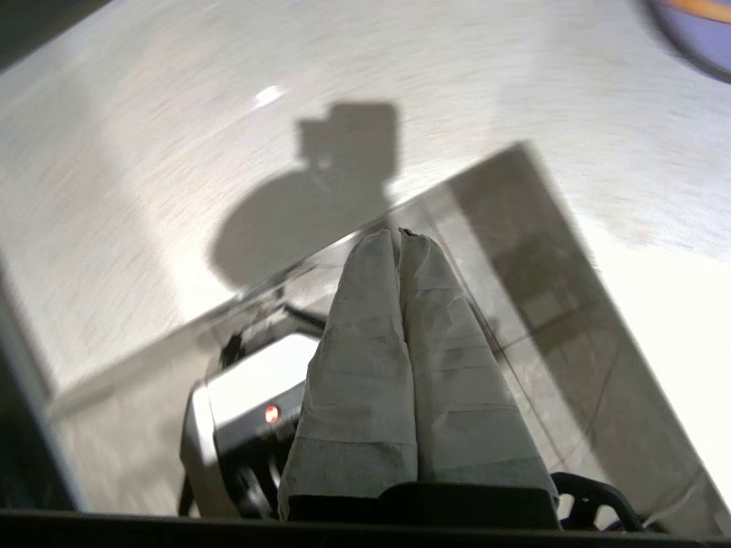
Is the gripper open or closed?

The gripper is closed.

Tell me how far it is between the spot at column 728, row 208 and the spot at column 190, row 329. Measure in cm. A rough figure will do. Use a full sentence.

The distance separating the spot at column 728, row 208 and the spot at column 190, row 329 is roughly 40 centimeters.

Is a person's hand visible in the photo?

No, there isn't one.

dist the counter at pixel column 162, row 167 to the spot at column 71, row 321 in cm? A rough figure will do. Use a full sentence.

The segment joining the counter at pixel column 162, row 167 and the spot at column 71, row 321 has a length of 14 centimeters.

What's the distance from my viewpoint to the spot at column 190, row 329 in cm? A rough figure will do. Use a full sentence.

Looking through the camera, the spot at column 190, row 329 is about 36 centimeters away.

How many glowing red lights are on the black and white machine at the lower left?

There is one glowing red light on it.

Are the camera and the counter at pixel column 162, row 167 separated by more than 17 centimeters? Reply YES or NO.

YES

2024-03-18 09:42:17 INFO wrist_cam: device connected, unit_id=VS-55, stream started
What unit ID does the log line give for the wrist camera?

The unit ID is VS-55.

